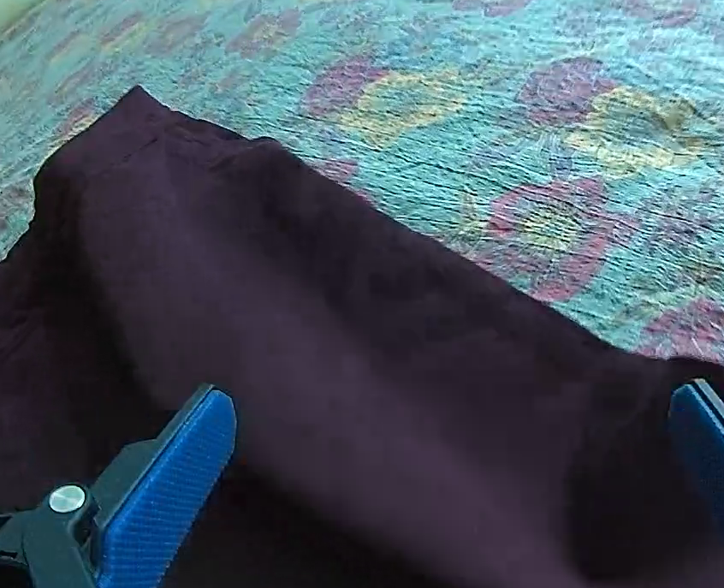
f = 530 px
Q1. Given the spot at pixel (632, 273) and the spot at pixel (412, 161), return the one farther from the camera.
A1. spot at pixel (412, 161)

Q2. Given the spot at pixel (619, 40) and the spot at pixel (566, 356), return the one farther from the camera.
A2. spot at pixel (619, 40)

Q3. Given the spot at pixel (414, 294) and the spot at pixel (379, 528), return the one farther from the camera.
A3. spot at pixel (414, 294)

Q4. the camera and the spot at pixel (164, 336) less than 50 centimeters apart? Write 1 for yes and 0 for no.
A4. 1

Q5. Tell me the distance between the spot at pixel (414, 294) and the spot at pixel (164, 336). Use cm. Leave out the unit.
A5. 11.8

